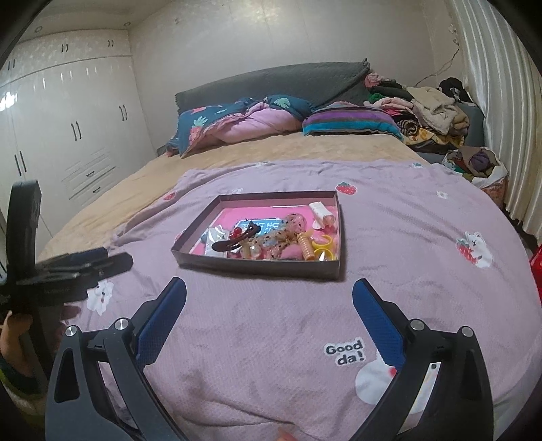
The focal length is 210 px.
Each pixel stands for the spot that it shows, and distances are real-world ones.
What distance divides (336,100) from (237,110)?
106.0 centimetres

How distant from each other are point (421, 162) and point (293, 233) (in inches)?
25.26

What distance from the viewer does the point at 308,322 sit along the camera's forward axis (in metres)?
0.247

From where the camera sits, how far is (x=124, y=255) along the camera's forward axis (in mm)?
159

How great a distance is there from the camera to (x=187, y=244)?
1.362 feet

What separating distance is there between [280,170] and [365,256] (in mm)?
461

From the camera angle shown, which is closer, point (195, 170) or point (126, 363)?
point (126, 363)

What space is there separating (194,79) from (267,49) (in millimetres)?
950

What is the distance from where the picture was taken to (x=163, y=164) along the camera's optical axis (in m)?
1.362

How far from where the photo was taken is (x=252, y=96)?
6.121 ft

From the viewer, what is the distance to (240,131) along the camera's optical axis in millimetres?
1309

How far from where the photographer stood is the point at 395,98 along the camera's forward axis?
1231 mm

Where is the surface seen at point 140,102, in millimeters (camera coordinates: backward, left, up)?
(-2199, 1853, 1730)

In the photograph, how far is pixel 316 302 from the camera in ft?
0.886

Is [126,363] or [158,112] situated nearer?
[126,363]

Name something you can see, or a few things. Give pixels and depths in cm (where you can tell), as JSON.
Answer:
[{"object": "yellow ring", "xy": [324, 254]}, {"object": "tan bedsheet", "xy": [271, 149], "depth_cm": 102.9}]

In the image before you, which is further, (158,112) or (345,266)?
(158,112)

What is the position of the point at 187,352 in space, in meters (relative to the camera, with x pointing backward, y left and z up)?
(-0.226, 0.110, -0.174)
